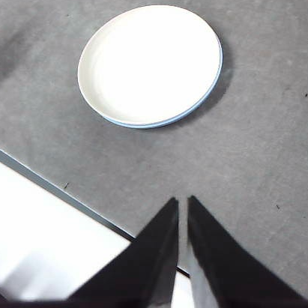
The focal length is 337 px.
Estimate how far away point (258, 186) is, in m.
0.388
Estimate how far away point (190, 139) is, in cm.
43.5
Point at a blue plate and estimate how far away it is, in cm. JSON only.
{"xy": [215, 82], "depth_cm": 43.8}
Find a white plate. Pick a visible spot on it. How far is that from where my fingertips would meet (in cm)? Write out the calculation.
Where the fingertips would meet: at (184, 208), depth ≈ 12.3 cm
White plate: at (149, 64), depth ≈ 49.4 cm
Forward = object depth - fingertip depth = 49.4 - 12.3 = 37.1 cm
Right of the fingertips ≈ -4.8 cm
Down from the fingertips ≈ -12.2 cm
Distance = √(forward² + right² + down²) = √(37.1² + (-4.8)² + (-12.2)²) = 39.3 cm
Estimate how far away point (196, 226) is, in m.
0.098
